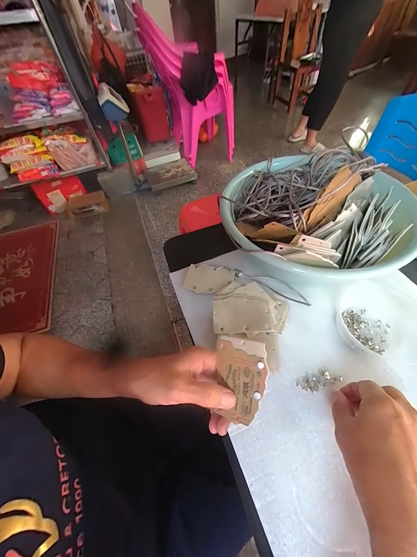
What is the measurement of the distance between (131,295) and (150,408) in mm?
993

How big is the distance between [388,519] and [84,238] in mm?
1899

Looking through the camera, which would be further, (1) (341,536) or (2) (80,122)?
(2) (80,122)

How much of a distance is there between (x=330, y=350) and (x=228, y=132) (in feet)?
7.142

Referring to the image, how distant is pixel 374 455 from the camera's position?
17.2 centimetres

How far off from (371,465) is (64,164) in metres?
2.075

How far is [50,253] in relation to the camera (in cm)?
161.6

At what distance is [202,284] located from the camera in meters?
0.372

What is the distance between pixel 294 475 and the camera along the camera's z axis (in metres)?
0.232

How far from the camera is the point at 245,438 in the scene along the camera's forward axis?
9.97 inches

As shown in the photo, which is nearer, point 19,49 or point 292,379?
point 292,379

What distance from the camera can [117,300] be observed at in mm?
1265

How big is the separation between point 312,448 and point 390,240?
11.46 inches

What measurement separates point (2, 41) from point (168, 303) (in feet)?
7.384

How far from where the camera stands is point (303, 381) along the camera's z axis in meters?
0.281

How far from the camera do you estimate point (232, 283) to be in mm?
357

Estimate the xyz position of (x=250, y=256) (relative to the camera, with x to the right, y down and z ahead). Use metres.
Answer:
(0.079, -0.042, 0.395)

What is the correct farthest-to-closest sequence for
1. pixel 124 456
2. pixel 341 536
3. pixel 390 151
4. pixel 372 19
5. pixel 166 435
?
pixel 372 19, pixel 390 151, pixel 166 435, pixel 124 456, pixel 341 536

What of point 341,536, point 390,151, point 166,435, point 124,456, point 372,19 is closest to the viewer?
point 341,536

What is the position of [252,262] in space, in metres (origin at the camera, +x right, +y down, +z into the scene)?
(0.082, -0.029, 0.393)

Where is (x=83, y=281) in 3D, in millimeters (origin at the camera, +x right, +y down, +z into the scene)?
(-793, 20, 1345)

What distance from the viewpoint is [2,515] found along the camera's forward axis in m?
0.156

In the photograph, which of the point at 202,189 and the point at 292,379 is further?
the point at 202,189
